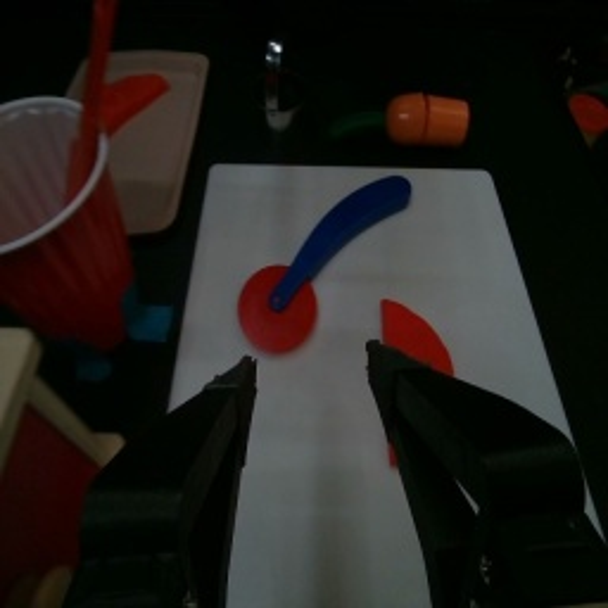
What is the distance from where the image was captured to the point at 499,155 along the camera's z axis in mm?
377

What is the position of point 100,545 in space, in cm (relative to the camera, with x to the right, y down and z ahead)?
(-3.8, 3.3, 6.9)

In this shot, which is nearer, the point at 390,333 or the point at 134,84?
the point at 390,333

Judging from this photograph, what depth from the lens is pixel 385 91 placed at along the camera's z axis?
16.55 inches

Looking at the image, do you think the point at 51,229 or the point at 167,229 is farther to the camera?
the point at 167,229

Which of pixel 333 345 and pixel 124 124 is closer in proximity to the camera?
pixel 333 345

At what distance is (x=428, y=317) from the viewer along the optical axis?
0.294 m

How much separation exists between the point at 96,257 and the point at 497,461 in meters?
0.226

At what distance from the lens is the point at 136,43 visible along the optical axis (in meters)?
0.459

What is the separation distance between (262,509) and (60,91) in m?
0.418

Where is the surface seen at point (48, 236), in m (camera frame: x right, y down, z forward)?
(-0.134, -0.028, 0.193)

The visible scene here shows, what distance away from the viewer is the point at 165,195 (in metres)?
0.346

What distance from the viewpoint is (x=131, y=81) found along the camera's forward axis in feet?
1.329

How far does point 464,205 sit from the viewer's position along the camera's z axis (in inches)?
13.63

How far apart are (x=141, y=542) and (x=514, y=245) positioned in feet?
1.131

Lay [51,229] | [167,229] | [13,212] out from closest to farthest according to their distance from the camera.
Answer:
[51,229], [13,212], [167,229]

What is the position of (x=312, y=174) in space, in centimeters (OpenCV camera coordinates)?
(0.7, -9.7, 36.1)

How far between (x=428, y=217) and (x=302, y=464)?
0.204 meters

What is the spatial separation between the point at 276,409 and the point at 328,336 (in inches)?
2.31

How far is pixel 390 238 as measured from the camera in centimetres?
32.8

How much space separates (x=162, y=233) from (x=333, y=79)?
24.0 cm

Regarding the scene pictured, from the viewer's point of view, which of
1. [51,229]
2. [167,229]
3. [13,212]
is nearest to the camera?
[51,229]

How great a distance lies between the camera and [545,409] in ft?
0.863
